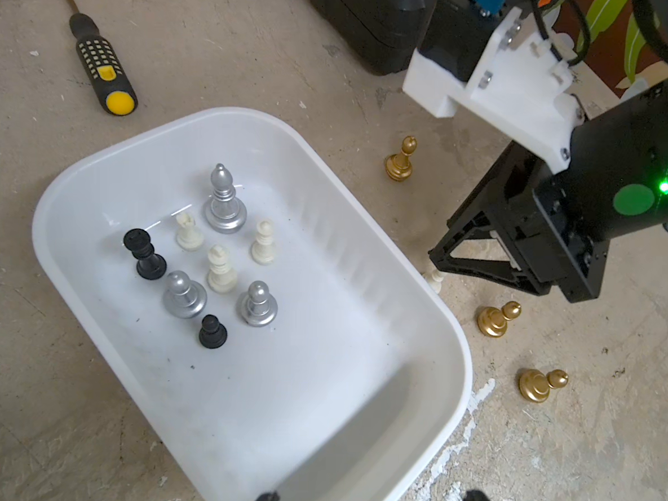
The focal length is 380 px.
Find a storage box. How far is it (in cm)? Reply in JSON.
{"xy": [319, 400], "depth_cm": 26.2}
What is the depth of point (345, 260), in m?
0.284
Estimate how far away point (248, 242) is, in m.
0.290
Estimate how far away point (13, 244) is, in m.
0.247
